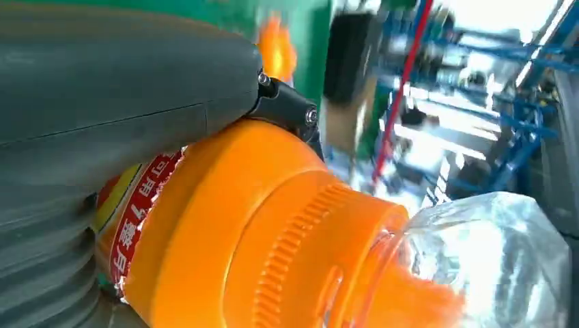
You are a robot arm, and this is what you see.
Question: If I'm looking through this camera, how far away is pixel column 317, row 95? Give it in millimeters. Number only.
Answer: 867

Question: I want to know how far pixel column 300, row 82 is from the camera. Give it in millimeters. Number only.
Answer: 748

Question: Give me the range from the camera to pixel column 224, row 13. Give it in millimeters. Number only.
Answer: 440

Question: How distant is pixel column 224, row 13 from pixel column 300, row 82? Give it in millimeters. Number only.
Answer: 332

